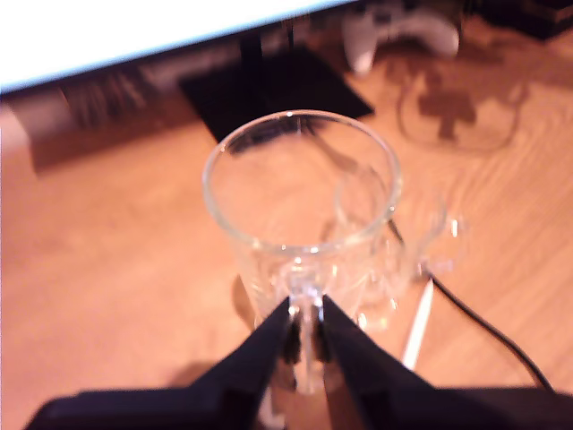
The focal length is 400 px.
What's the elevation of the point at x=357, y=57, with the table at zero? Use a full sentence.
Measured up from the table, the point at x=357, y=57 is at 25 mm.
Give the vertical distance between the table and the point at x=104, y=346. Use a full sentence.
Relative to the table, the height of the point at x=104, y=346 is 0 mm.
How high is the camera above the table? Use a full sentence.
The lens's height over the table is 289 mm.
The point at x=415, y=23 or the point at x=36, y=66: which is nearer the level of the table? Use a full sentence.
Of the point at x=415, y=23 and the point at x=36, y=66, the point at x=415, y=23 is lower.
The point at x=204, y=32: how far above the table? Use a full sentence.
Relative to the table, the height of the point at x=204, y=32 is 123 mm.
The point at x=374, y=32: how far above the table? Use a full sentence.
Measured up from the table, the point at x=374, y=32 is at 41 mm.
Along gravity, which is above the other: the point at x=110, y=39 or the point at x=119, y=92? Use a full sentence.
The one that's higher is the point at x=110, y=39.
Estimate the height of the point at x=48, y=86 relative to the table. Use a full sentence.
Relative to the table, the height of the point at x=48, y=86 is 112 mm.
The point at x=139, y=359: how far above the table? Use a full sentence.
Measured up from the table, the point at x=139, y=359 is at 0 mm.
